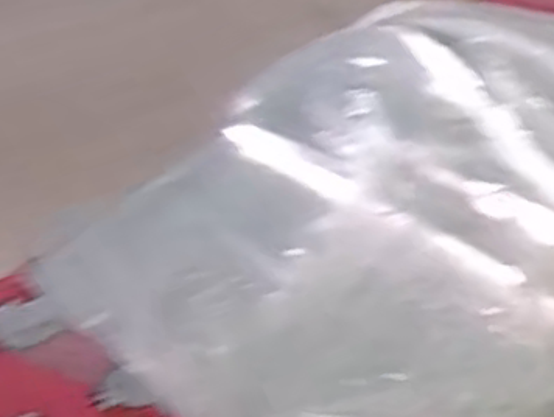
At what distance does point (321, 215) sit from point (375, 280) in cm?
9.4

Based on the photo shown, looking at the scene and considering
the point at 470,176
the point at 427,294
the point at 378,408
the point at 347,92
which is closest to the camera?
the point at 378,408

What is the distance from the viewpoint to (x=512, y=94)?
912 millimetres

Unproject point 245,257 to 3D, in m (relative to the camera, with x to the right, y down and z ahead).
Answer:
(-0.028, 0.044, 0.852)

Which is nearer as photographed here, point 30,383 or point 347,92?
point 30,383

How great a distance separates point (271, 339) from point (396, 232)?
149 millimetres

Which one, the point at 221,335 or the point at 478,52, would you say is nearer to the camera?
the point at 221,335

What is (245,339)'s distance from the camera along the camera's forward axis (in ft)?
2.581

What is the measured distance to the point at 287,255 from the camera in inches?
33.16

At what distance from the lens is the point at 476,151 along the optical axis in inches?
34.92

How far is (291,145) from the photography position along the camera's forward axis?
3.059 ft

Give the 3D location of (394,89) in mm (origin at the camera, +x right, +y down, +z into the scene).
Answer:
(120, -121, 973)

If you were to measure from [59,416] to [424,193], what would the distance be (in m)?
0.360

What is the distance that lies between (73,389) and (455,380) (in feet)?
1.008

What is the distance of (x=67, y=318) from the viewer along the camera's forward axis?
83.9 centimetres

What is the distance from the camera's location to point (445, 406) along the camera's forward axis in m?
0.695

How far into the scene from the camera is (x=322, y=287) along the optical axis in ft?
2.649

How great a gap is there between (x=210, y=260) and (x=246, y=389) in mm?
154

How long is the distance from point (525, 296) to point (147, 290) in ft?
1.062

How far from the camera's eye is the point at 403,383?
719 mm

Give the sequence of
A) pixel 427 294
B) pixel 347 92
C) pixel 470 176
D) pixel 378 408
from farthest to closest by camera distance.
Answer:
1. pixel 347 92
2. pixel 470 176
3. pixel 427 294
4. pixel 378 408

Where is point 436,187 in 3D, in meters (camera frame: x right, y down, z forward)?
(0.145, -0.020, 0.861)
